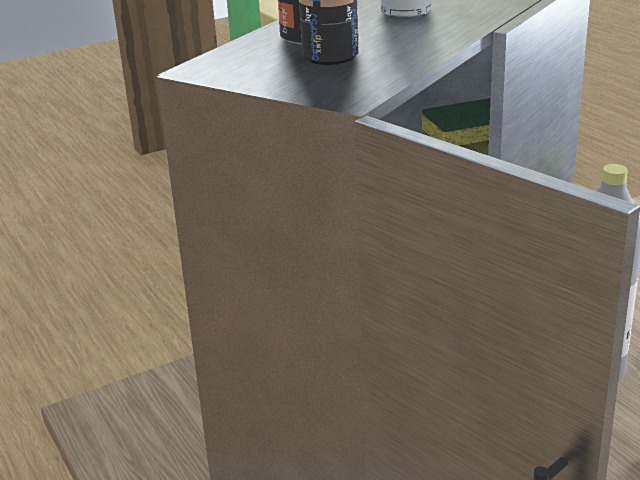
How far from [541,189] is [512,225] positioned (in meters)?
0.042

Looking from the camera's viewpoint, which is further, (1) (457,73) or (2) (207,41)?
(2) (207,41)

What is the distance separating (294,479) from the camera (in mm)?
1033

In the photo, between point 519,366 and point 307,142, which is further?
point 307,142

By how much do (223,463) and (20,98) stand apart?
420.1 centimetres

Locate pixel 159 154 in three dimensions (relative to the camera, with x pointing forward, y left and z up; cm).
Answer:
(422.5, 69.7, 37.1)

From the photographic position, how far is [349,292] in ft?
2.854

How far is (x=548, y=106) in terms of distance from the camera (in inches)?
43.61

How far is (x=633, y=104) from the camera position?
4.476 metres

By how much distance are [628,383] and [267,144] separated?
0.749 meters

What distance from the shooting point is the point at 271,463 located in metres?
1.043

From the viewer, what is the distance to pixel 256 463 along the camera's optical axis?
105.8cm

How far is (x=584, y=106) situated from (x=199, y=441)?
3589mm

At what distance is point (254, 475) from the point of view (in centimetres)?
107.0

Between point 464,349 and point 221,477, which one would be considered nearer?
point 464,349

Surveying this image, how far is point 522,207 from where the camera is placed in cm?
68.0

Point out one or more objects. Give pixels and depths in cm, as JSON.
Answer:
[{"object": "sponge", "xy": [458, 122], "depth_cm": 116.0}]

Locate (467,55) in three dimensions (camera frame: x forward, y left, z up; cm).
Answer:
(92.5, -14.0, 17.5)
